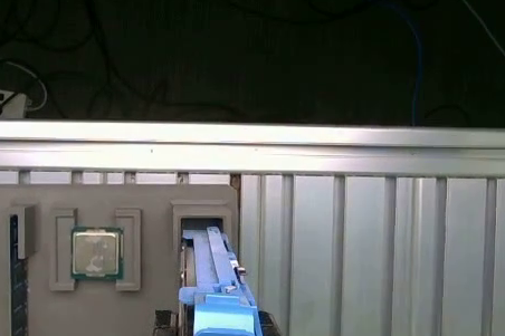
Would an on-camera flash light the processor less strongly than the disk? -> yes
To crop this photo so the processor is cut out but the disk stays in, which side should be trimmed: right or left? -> left
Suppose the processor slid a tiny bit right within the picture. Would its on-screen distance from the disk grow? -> no
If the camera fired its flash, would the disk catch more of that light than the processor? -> yes
